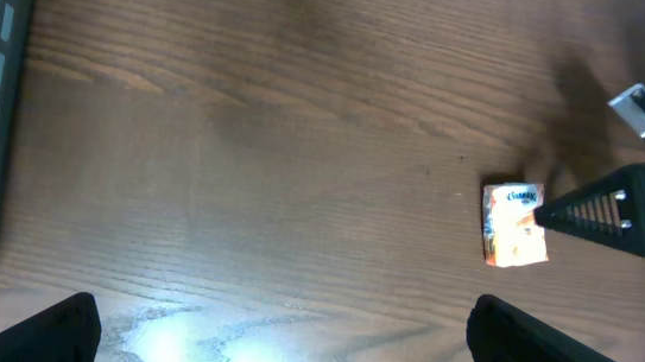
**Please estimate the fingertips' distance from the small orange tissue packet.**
About 32.9 cm

